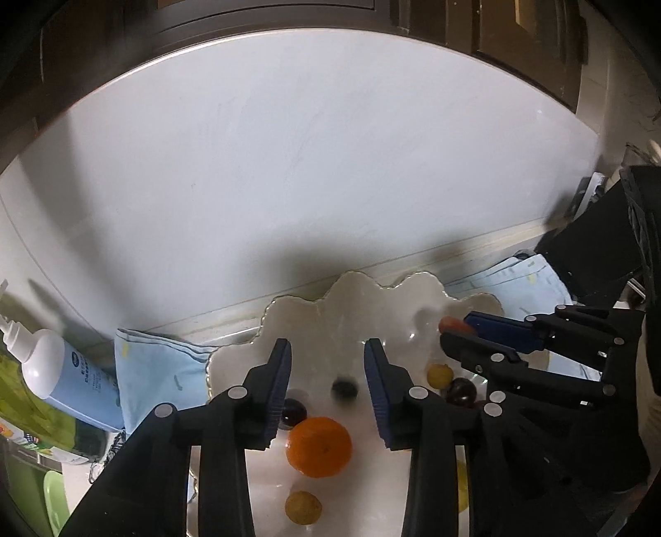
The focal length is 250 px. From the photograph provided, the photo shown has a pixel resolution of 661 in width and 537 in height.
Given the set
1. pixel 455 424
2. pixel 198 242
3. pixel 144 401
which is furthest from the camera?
pixel 144 401

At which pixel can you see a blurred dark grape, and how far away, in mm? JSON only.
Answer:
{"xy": [345, 390], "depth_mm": 199}

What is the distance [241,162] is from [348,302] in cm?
13.5

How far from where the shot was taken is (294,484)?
14.7 cm

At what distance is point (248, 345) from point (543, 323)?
197 mm

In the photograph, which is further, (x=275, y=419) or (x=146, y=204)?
(x=146, y=204)

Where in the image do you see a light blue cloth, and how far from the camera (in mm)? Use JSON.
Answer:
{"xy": [153, 371], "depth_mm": 178}

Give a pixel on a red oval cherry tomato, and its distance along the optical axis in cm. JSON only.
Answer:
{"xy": [452, 324], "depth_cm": 15.0}

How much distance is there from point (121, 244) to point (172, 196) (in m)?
0.051

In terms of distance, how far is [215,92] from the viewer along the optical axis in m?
0.090

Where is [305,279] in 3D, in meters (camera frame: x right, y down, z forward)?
(-0.019, -0.001, 0.211)

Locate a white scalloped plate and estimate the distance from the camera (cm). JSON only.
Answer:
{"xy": [330, 305], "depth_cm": 20.6}

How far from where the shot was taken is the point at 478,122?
5.75 inches

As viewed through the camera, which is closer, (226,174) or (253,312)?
(226,174)

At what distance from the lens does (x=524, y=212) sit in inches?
10.38

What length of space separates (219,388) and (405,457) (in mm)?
152

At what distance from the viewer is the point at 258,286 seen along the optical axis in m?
0.198

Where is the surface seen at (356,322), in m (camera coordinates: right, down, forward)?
(0.024, 0.035, 0.210)

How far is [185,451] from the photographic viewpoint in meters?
0.060

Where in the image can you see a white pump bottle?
(53, 371)

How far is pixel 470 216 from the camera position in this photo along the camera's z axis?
0.227 meters

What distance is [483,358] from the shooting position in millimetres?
110
